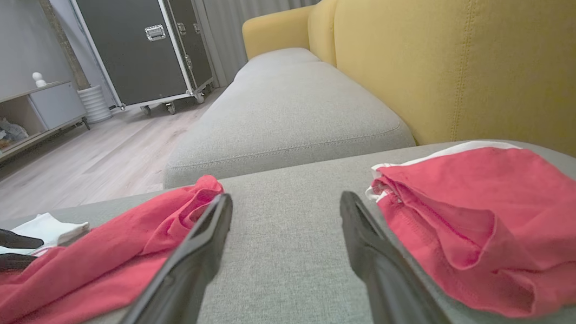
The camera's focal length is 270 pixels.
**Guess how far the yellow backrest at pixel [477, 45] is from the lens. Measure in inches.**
Around 16.8in.

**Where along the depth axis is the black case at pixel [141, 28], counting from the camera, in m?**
The black case at pixel [141, 28] sits about 2.203m away.

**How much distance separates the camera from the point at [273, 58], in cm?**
Around 193.9cm.

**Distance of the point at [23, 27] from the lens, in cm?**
Roughly 238.6cm from the viewpoint.

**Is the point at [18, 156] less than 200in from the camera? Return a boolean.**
True

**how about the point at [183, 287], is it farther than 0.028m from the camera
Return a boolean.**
True

